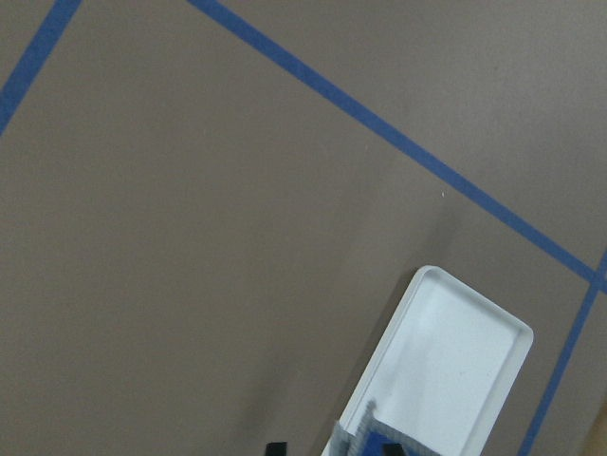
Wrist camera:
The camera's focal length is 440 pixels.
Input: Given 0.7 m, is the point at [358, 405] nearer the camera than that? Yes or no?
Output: Yes.
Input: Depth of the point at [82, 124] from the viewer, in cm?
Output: 23.1 cm.
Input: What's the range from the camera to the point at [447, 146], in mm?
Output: 298 mm.
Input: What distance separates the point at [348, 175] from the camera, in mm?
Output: 278 mm.
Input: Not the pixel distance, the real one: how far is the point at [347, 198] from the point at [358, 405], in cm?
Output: 13.4 cm.
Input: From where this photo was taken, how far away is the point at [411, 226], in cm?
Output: 29.3 cm.
